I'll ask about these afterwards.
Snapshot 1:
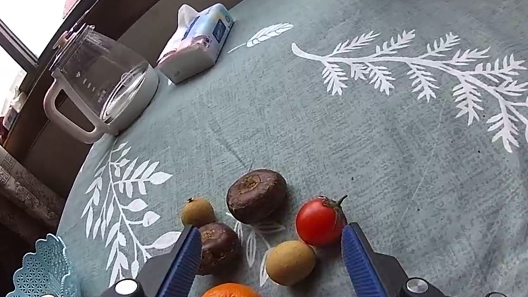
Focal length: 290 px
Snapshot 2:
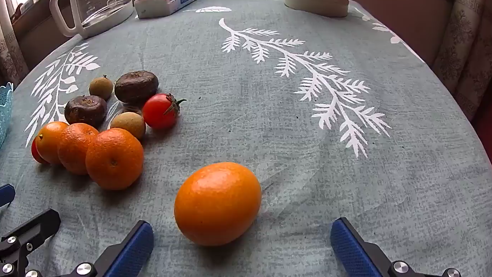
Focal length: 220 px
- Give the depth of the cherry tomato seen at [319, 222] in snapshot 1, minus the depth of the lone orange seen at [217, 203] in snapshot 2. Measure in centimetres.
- 6.4 centimeters.
